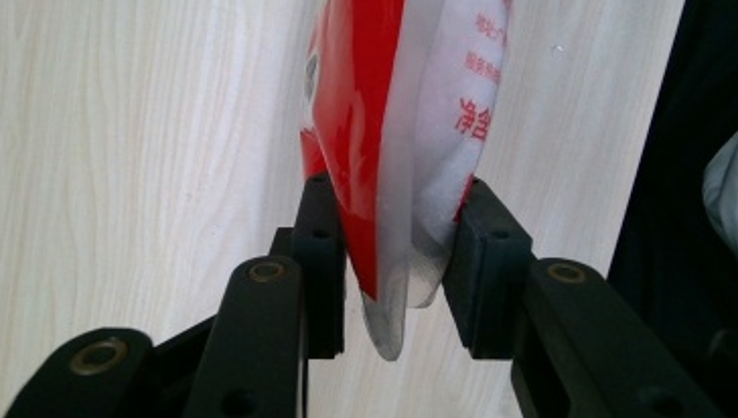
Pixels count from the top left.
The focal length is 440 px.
I'd like the distance from the camera to the spot at x=376, y=128. Use centimetres. Digits only.
8
Find out if the spot at x=31, y=274 is farther than 19 cm from the camera
yes
depth from camera for the spot at x=120, y=104
Use centimetres. Digits only.
30
Tell me the distance from the camera to the spot at x=603, y=143. Use centimetres. Digits only.
27
Distance of the spot at x=120, y=104 relative to the spot at x=607, y=163? Use centimetres. Digits only.
32
distance camera the spot at x=234, y=13
Use centimetres. Digits only.
29
